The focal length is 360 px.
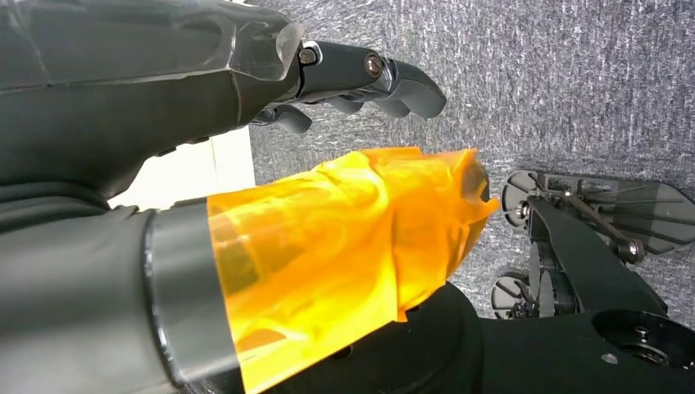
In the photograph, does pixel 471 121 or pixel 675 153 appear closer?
pixel 675 153

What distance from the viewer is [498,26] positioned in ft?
1.83

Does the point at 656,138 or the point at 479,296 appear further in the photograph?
the point at 479,296

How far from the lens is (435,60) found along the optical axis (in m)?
0.65

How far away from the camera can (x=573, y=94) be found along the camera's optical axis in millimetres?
508

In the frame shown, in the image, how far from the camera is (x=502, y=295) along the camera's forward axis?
643 millimetres

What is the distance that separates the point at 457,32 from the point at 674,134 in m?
0.34

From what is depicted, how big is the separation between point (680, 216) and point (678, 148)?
0.09 meters

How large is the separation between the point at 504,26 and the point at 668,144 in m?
0.28

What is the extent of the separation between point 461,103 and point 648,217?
32.6 centimetres

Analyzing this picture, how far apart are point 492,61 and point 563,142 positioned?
0.566 ft

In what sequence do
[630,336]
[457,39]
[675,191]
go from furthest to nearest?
[457,39], [675,191], [630,336]

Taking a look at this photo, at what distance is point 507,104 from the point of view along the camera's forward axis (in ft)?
1.90

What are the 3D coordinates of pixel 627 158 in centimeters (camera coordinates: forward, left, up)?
(47.7, -38.0, 5.6)

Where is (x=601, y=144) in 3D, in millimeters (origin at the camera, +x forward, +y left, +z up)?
(495, -359, 78)

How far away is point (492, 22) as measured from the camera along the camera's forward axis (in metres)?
0.56

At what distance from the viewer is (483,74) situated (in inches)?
23.45

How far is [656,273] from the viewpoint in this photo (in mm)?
480

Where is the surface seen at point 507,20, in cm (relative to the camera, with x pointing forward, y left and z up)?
(54.7, -24.9, 27.8)

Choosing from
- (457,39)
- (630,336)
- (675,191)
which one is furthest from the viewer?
(457,39)

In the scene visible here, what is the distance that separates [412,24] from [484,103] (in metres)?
0.21

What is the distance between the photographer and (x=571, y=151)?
0.53 m

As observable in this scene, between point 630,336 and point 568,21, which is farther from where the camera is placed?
point 568,21
